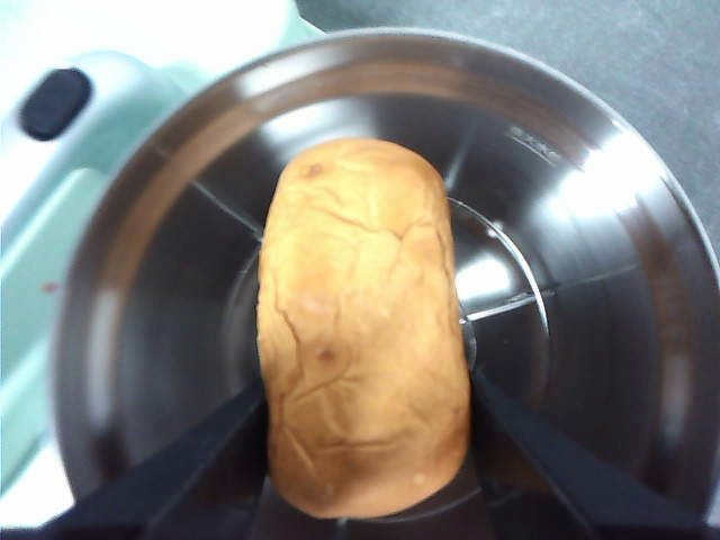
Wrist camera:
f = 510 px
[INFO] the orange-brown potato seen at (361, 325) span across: 1.7 inches
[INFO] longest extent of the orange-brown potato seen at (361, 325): 3.2 inches
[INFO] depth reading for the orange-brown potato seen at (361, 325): 4.0 inches
